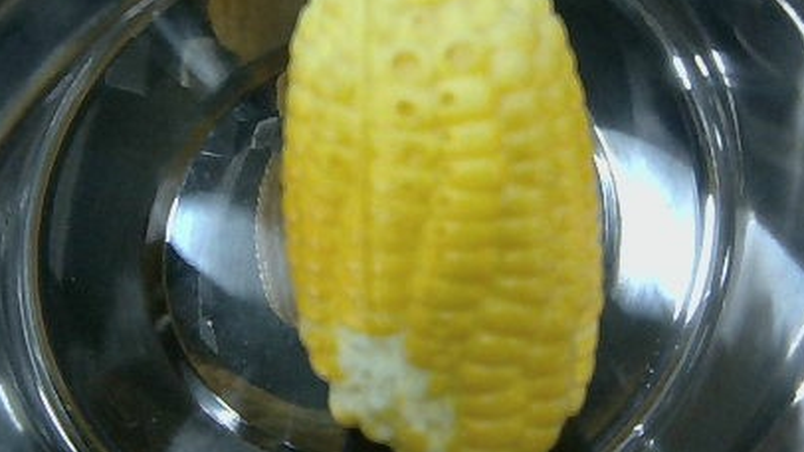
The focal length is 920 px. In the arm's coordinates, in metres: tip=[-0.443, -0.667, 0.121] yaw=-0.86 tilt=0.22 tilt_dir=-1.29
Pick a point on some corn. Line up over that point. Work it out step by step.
Corn: at (442, 191)
Spot straight below the gripper: (451, 420)
Error right in the image ~ -0.010 m
Error up in the image ~ 0.052 m
Image right, in the arm's axes = (cos(yaw), sin(yaw)) = (cos(-0.86), sin(-0.86)) = (0.652, -0.758)
Image up, in the arm's axes = (-sin(yaw), cos(yaw)) = (0.758, 0.652)
Move = error right * image right + error up * image up = -0.010 * (0.652, -0.758) + 0.052 * (0.758, 0.652) = (0.033, 0.041) m
Goal = tip + move = (-0.443, -0.667) + (0.033, 0.041) = (-0.410, -0.626) m
Length of the move = sqrt(0.033**2 + 0.041**2) = 0.053 m
Already lined up (within 0.02 m)? 0.053 >= 0.02, so no
